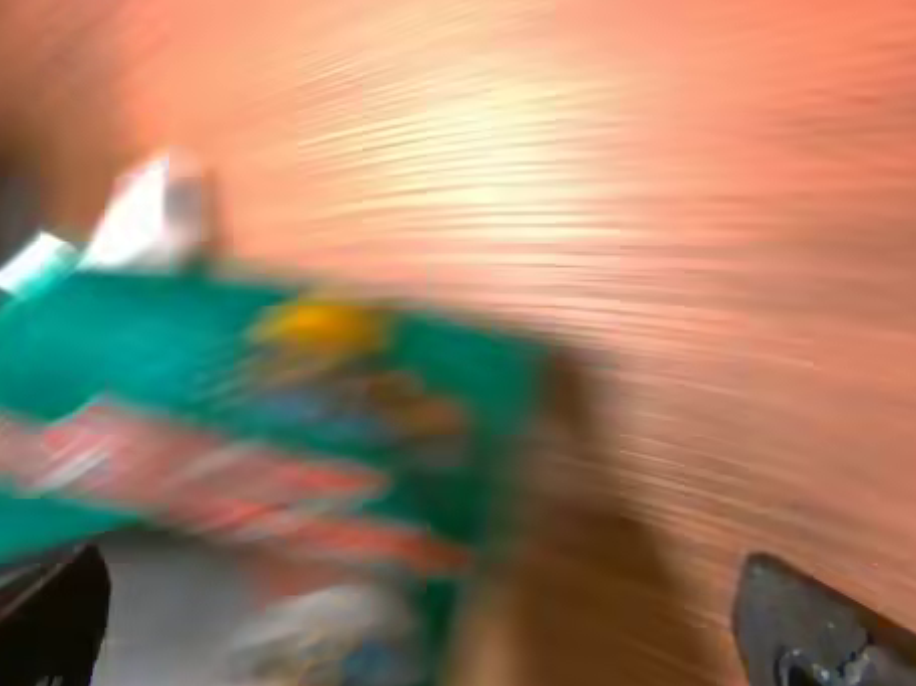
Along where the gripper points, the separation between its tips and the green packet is 2.1 in.
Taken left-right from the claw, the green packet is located 1.6 in left.
